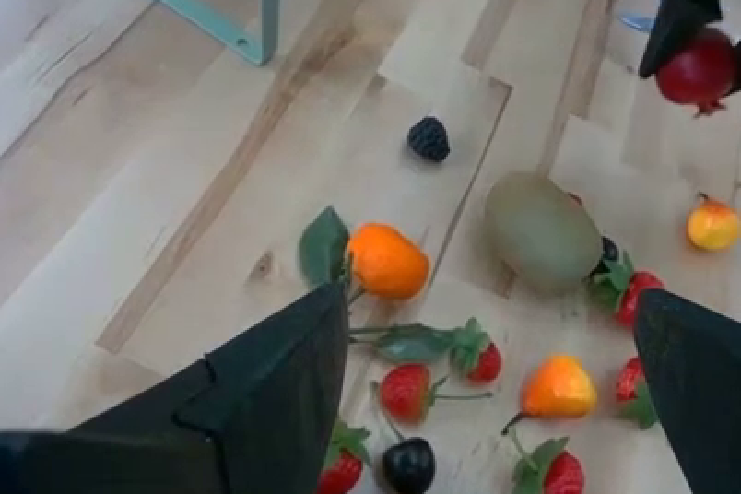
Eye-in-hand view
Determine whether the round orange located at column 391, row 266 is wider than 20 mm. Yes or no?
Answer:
yes
